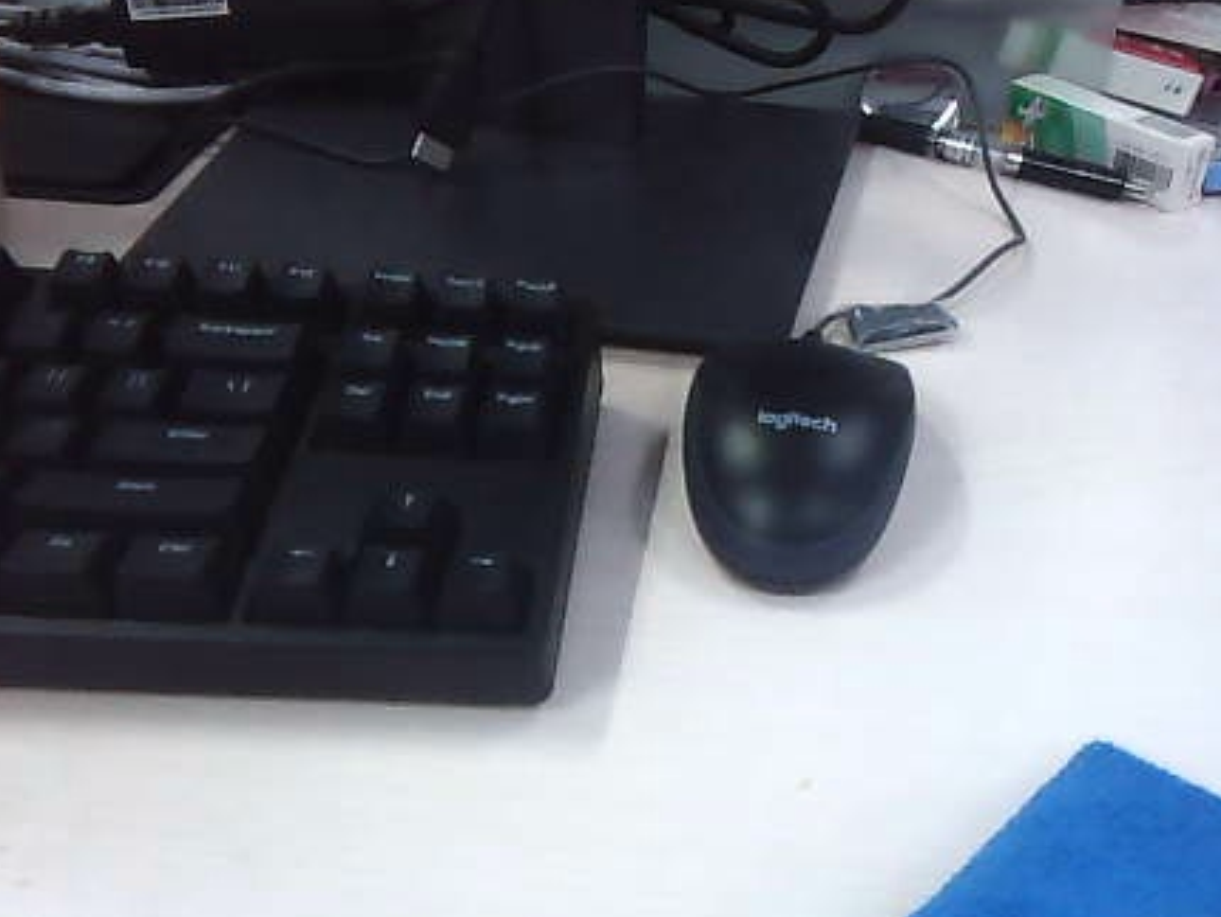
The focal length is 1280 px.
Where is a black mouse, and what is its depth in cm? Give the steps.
Pixel: (796, 424)
Endpoints: (686, 434), (897, 493)
Size in the image = √((897 − 686)² + (493 − 434)²) = 219 px
Physical size ≈ 5.6 cm
Distance = focal length × physical size ÷ size in the image = 1280 × 5.6 ÷ 219 = 32.7 cm
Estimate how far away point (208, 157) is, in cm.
51.8
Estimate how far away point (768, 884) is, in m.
0.256
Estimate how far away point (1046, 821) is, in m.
0.247
